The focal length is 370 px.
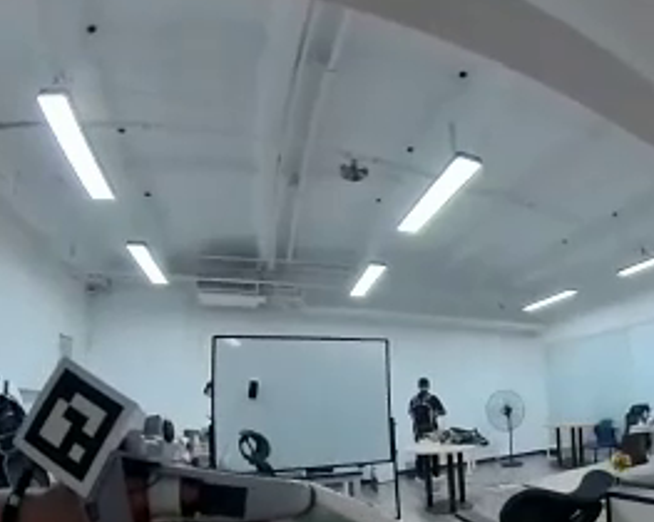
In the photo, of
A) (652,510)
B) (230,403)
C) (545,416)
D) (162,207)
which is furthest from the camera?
(545,416)

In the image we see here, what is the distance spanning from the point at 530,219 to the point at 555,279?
1827 millimetres

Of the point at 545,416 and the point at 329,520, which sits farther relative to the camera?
the point at 545,416

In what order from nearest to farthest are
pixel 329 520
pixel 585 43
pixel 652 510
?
pixel 329 520
pixel 652 510
pixel 585 43

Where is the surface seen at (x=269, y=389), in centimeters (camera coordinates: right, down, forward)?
(-41.8, 83.3, 257.7)

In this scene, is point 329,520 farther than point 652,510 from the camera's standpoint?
No

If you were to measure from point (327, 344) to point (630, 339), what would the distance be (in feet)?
15.669

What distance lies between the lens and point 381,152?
3.926 metres

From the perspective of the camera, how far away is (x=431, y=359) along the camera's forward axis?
5561mm

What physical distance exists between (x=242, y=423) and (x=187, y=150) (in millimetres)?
2567

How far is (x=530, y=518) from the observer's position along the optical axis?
0.584 metres

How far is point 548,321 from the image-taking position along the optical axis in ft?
18.403

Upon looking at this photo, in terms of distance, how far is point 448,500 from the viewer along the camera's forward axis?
3.581 metres

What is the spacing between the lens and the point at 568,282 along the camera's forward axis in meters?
5.524

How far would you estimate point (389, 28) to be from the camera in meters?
2.677

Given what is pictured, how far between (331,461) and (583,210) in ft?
14.185

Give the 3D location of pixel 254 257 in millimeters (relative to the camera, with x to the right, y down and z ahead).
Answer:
(-1021, -62, 5803)

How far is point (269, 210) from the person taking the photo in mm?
4462

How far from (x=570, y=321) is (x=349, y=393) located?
15.376 ft

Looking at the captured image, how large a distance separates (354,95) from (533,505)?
10.930ft

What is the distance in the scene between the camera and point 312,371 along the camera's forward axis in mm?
2647

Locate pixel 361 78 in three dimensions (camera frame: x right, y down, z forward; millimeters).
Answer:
(197, -1475, 3127)

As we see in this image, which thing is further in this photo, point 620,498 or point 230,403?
point 230,403
